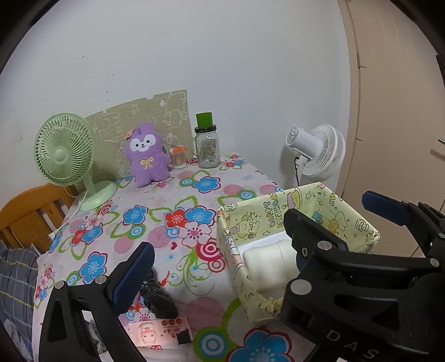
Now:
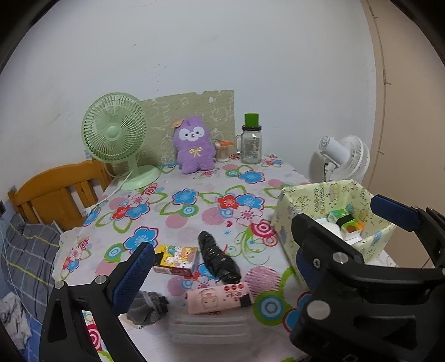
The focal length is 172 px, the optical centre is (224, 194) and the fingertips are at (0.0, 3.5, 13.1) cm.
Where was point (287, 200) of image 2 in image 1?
[222, 224]
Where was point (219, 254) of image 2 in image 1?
[149, 289]
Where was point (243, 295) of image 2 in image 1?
[181, 330]
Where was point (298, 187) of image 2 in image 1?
[241, 203]
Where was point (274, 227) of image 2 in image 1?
[220, 250]
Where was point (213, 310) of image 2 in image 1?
[154, 345]
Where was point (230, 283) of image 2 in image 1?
[167, 318]
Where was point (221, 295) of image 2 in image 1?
[159, 330]
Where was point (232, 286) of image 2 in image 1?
[169, 321]
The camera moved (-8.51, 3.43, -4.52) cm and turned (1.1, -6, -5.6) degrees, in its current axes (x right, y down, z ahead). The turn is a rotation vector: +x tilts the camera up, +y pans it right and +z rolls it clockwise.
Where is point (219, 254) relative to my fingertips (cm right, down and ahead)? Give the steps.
In image 1: (149, 289)
Lens distortion: too large to triangulate
Depth ~ 24.2 cm
Right of the camera ~ -0.8 cm
Down from the camera ~ 8.7 cm
Offset = (right, down, depth) - fingertips = (-0.8, 8.7, 24.2) - (0.0, 3.5, 13.1) = (-0.8, 5.2, 11.1) cm
Between the fingers? no
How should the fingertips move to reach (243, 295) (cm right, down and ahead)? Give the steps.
In image 1: (181, 330)
Lens distortion: too large to triangulate
Depth ~ 22.0 cm
Right of the camera ~ 2.8 cm
Down from the camera ~ 14.7 cm
Offset = (right, down, depth) - fingertips = (2.8, 14.7, 22.0) - (0.0, 3.5, 13.1) = (2.8, 11.2, 8.9) cm
Between the fingers? no
